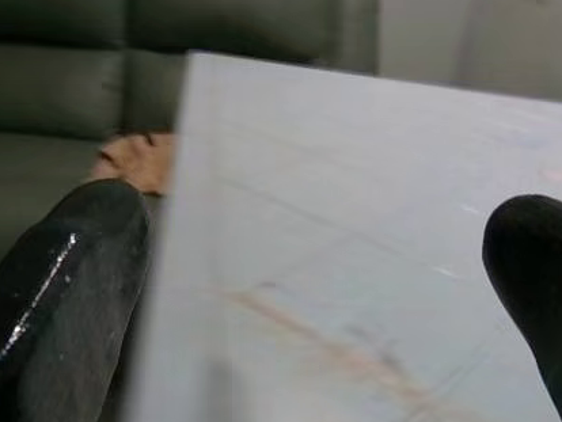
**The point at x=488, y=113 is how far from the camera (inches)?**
From where the picture was taken, the point at x=488, y=113 is about 30.6 inches away.

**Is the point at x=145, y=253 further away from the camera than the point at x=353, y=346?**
Nope.

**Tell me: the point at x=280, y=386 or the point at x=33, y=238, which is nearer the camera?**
Of the point at x=280, y=386 and the point at x=33, y=238, the shallower in depth is the point at x=33, y=238.

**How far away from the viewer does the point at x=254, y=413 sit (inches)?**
From the viewpoint of this photo, the point at x=254, y=413 is 9.2 inches away.

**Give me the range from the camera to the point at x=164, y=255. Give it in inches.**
The z-distance from the camera to the point at x=164, y=255 is 12.8 inches.

